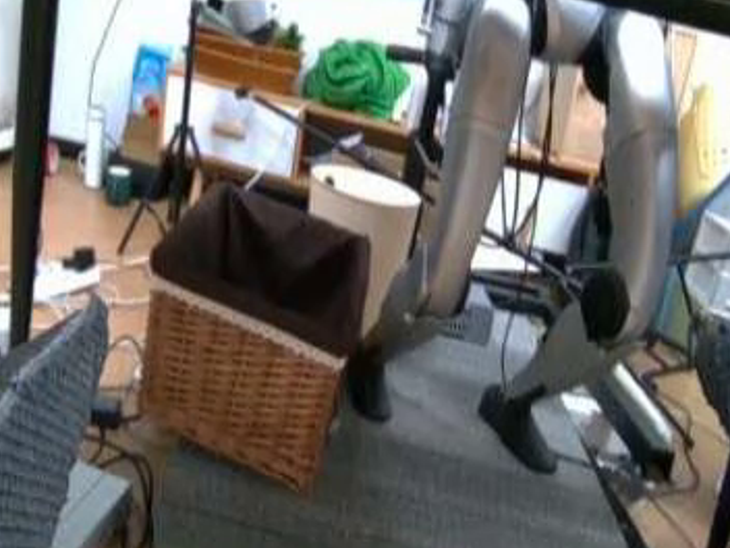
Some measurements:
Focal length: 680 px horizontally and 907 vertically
Which of the two, the wicker basket located at (251, 333) or the point at (405, 372), is further from the camera? the point at (405, 372)
What's the distance from my viewpoint to the point at (272, 405)? around 1.00 m
Which is the closer of the two, the point at (1, 422) or the point at (687, 283)? the point at (1, 422)
Give me the range from the camera to the point at (289, 154). around 2.31 m
